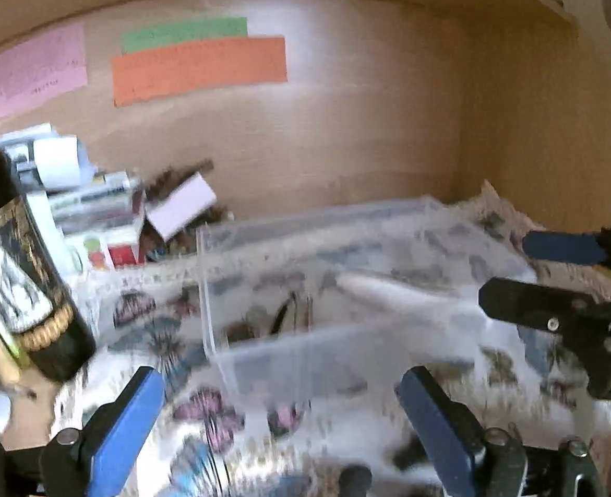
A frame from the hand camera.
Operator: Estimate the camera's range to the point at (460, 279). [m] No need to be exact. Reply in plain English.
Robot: 0.33 metres or so.
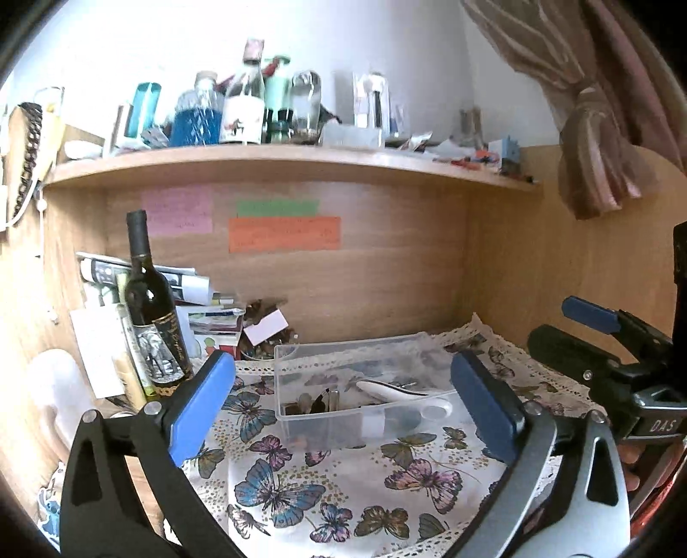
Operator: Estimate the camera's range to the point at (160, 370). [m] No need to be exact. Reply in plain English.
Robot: 0.26 metres or so.
